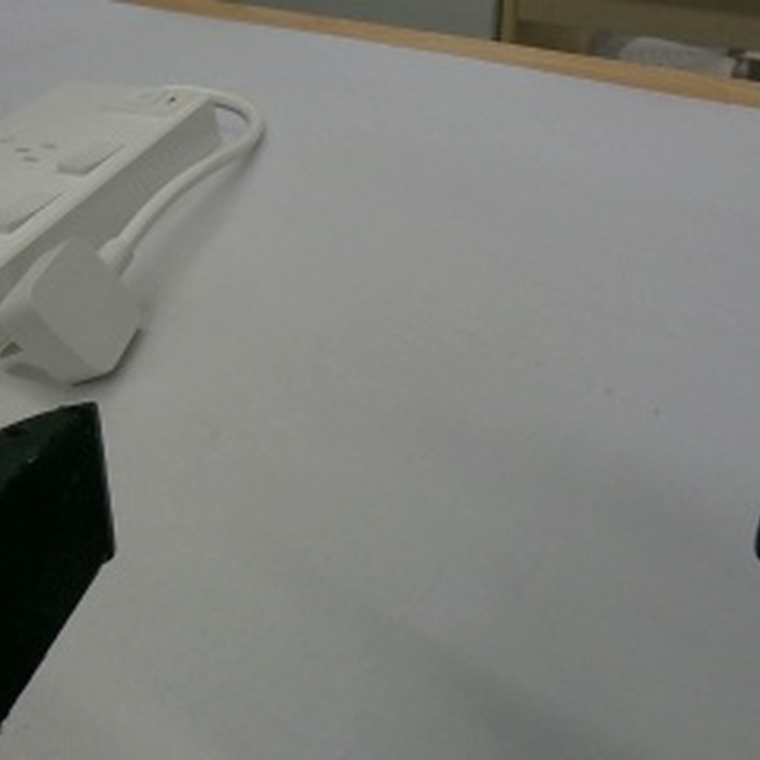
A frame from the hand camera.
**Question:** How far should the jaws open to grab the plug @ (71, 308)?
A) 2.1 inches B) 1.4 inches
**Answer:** B

